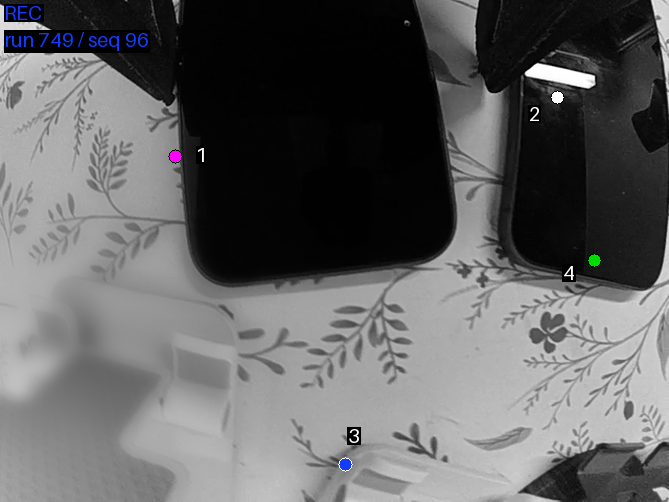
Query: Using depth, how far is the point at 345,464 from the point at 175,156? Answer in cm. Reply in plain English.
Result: About 10.3 cm, straight-line.
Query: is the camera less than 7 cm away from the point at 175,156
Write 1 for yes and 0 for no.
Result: 0
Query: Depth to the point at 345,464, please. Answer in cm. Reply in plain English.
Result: The point at 345,464 sits about 9.2 cm away.
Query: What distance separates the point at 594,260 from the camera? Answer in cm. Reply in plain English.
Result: That's 9.0 cm.
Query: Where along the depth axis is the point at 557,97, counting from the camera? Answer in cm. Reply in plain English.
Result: I'd say 8.8 cm.
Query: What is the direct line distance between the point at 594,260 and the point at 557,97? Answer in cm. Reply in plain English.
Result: My estimate is 5.2 cm.
